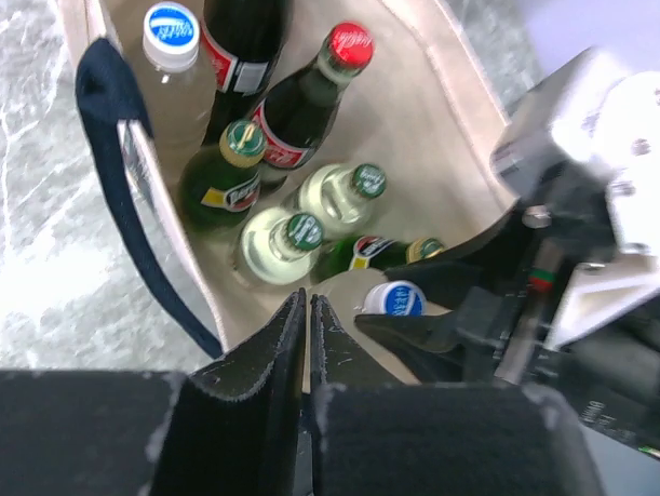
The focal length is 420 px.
Question: Which sits closer to the camera, the point at x=445, y=105 or the point at x=65, y=89, in this frame?
Answer: point at x=445, y=105

Question: Estimate the camera's range to the point at x=259, y=228. Answer in cm. Round it. Digits only.
Answer: 33

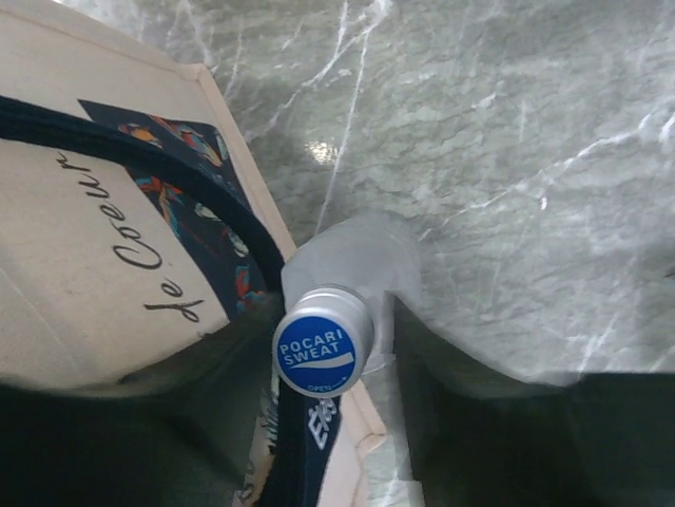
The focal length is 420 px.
Question: Which sits closer to the camera, the point at x=349, y=237 or the point at x=470, y=229, in this frame?
Answer: point at x=349, y=237

Question: Estimate the camera's range to the point at x=442, y=165. Answer in cm. Round it. Digits only.
Answer: 31

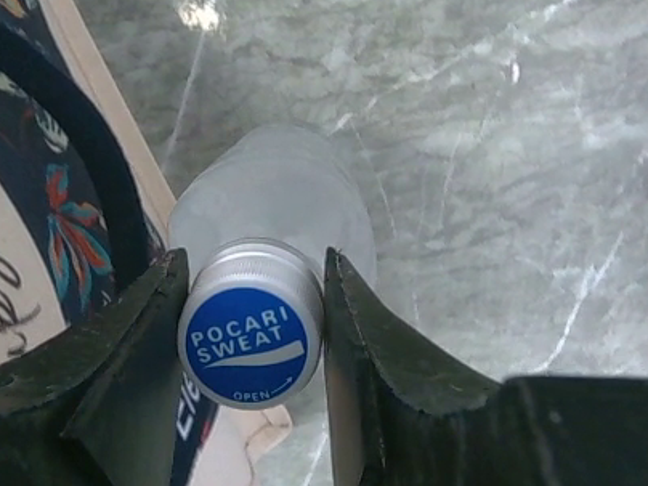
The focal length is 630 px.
Question: Which sits closer to the camera, the point at x=388, y=331 or the point at x=48, y=87, in this frame?
Answer: point at x=388, y=331

Question: Estimate the camera's range to the point at x=437, y=313. Answer in cm. Round it. Digits only.
Answer: 35

